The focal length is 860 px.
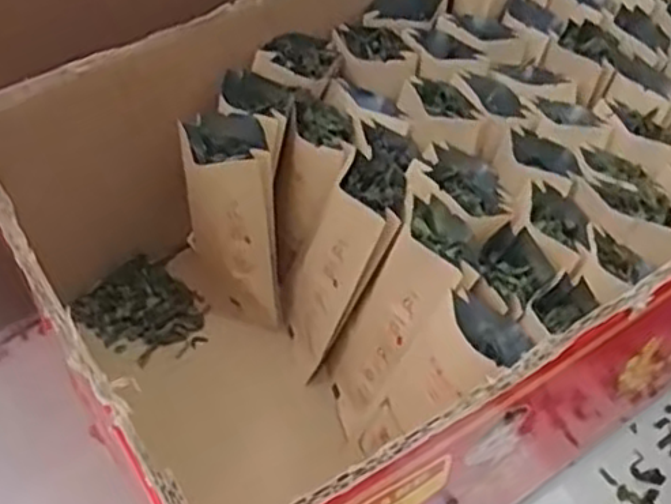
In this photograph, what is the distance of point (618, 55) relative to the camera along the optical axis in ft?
1.376

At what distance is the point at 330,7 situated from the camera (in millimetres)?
424

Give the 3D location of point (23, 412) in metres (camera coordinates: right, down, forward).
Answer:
(-0.152, 0.078, 0.425)

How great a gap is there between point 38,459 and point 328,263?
17.2cm

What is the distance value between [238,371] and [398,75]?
6.38 inches

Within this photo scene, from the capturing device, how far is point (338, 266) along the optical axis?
35.9 centimetres

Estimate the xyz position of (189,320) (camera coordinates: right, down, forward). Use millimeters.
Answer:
(-72, 34, 429)

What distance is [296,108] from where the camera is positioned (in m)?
0.391

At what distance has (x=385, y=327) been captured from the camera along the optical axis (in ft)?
1.146

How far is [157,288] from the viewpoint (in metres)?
0.437

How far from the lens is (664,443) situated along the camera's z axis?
16.01 inches

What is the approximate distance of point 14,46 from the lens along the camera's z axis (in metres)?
0.514

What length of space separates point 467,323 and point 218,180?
11.7cm

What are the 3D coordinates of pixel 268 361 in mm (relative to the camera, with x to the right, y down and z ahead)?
(-32, 52, 413)

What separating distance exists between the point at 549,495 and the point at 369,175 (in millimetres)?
167

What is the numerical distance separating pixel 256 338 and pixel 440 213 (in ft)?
0.393

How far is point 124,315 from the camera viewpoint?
1.415ft
